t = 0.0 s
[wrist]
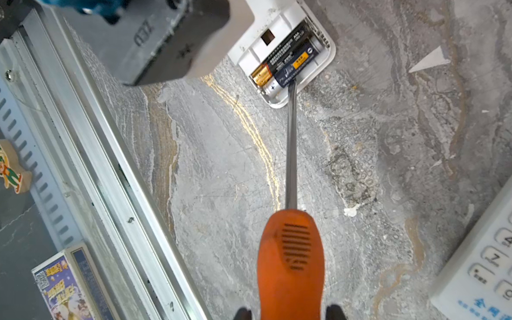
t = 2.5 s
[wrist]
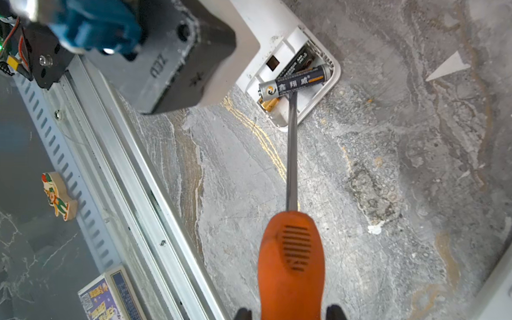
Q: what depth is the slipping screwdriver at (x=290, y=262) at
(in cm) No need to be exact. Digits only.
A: 9
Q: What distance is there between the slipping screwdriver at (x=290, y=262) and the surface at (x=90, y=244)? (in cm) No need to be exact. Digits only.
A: 31
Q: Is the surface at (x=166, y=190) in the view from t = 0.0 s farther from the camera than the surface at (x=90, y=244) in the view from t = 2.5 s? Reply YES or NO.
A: NO
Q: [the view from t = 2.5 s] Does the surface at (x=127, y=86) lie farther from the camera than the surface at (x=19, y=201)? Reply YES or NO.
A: NO
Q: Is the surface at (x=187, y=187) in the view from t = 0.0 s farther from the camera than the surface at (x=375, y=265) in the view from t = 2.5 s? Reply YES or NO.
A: YES
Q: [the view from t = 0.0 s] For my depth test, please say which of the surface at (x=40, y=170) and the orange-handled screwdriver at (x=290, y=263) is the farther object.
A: surface at (x=40, y=170)
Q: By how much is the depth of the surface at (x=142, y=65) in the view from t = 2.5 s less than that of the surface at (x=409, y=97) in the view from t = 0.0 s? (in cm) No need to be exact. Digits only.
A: 7
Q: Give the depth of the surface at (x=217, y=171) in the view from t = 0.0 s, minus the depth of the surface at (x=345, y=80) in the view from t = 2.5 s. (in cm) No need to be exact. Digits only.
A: 5
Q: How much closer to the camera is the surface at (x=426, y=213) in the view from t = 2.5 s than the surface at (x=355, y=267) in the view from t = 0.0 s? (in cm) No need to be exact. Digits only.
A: 3
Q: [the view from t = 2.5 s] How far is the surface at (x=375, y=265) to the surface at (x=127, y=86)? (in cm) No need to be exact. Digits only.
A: 16
